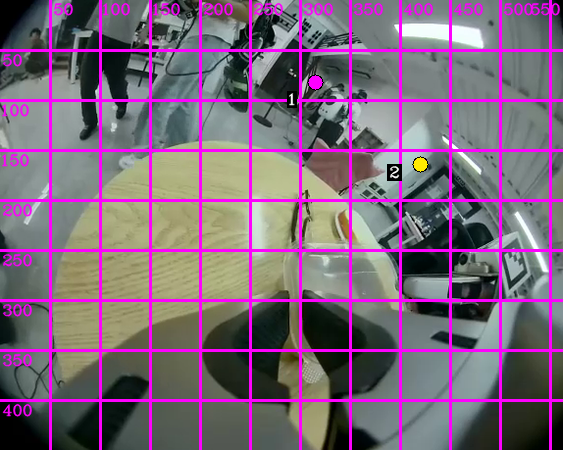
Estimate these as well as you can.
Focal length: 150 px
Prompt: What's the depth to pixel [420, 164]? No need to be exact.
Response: 10 feet

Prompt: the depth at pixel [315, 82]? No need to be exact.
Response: 11 feet

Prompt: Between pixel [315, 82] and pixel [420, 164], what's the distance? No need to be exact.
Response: 13 feet

